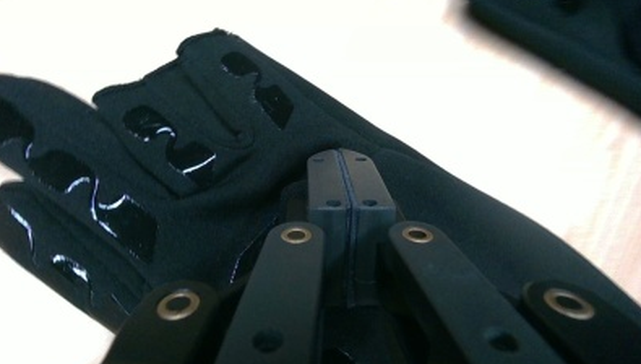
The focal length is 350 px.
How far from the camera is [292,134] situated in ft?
0.352

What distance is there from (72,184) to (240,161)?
46 mm

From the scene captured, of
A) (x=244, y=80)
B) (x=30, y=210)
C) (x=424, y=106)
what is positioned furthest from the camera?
(x=424, y=106)

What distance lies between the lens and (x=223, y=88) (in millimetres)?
112

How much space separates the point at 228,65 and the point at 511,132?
0.108m

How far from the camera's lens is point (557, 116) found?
14.1cm

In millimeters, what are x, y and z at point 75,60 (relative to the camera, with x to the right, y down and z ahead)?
(-86, -43, 122)

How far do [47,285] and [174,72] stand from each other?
0.234 feet

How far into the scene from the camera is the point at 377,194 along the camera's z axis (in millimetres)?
87

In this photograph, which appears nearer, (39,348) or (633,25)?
(39,348)

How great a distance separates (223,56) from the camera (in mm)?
117

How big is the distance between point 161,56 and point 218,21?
27 millimetres

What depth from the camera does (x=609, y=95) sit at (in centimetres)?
14.5

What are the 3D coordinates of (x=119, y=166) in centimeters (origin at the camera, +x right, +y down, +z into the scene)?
(-5.7, -0.4, 9.9)

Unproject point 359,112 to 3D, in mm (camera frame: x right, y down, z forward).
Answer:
(14, -25, 129)

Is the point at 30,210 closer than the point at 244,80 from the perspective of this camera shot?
Yes

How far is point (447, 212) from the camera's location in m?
0.108

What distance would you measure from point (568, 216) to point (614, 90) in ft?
0.189

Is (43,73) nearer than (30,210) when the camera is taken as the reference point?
No

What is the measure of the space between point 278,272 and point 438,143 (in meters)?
0.089

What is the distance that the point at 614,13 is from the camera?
141 millimetres

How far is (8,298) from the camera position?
9.8cm

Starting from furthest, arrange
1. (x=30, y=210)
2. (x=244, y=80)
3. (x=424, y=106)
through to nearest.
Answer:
(x=424, y=106) > (x=244, y=80) > (x=30, y=210)
